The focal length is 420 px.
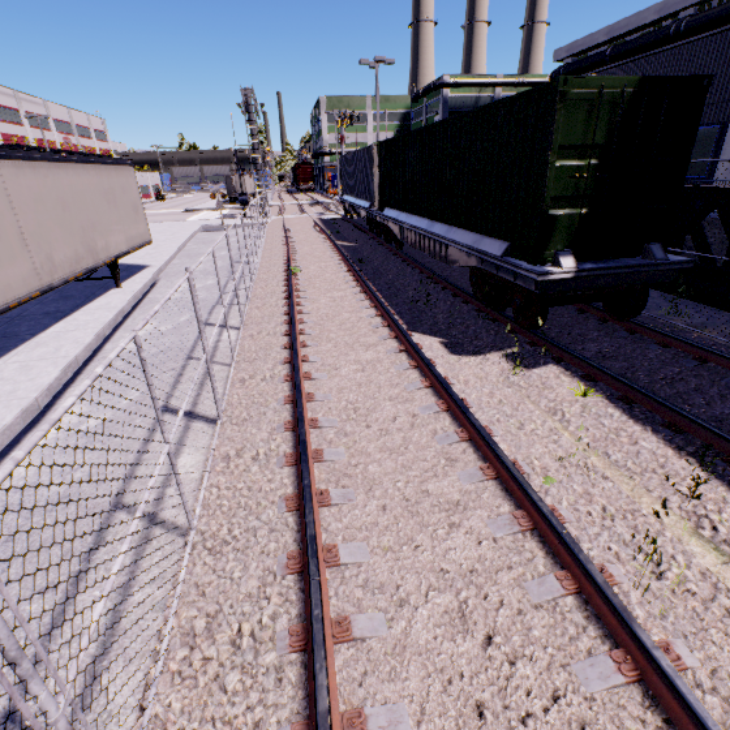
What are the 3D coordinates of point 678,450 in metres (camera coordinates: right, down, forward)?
(3.58, 0.98, 4.75)

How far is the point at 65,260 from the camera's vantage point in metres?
10.1

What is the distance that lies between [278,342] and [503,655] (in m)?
6.60

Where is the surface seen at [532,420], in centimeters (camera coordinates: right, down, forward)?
(224, 75, 557)

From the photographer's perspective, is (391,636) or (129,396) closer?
(391,636)

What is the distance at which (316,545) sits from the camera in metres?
3.44

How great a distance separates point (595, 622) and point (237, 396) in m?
5.25

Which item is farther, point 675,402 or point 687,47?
point 687,47

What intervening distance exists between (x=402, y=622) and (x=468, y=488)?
1.62m

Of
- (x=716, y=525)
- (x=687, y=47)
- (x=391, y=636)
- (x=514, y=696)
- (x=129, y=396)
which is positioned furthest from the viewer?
(x=687, y=47)

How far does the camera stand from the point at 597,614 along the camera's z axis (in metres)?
2.98

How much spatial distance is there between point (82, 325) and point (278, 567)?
9.20 metres

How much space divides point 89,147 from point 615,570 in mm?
100727

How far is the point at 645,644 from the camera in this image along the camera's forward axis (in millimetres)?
2618

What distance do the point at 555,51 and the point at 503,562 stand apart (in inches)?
1551

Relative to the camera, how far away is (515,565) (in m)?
3.44

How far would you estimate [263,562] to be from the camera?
11.7 feet

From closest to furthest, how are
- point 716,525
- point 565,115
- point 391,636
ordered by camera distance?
point 391,636, point 716,525, point 565,115

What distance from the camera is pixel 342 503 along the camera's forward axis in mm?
4146

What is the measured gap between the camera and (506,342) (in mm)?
7900

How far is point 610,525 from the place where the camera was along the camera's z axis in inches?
150

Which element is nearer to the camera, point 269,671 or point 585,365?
point 269,671

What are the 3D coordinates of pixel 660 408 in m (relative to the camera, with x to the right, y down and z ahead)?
(3.80, 0.57, 5.36)
